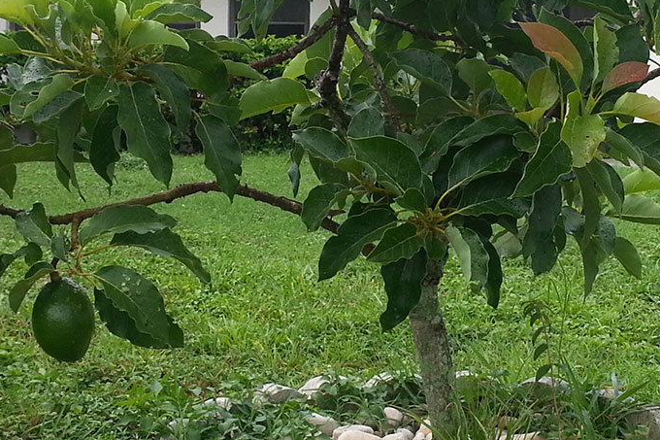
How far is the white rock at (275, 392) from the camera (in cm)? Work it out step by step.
Edges: (256, 390), (302, 397)
True size ≈ 14.3 cm
Size in pixels = √((302 − 256)² + (397 − 390)²) = 47 px
Focal length ≈ 1020 px
Depth = focal length × true size / size in pixels = 1020 × 14.3 / 47 = 310.3 cm
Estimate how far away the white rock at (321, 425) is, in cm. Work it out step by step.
Edges: (305, 417), (339, 430)
True size ≈ 10.6 cm
Size in pixels = √((339 − 305)² + (430 − 417)²) = 36 px
Depth = focal length × true size / size in pixels = 1020 × 10.6 / 36 = 300.3 cm
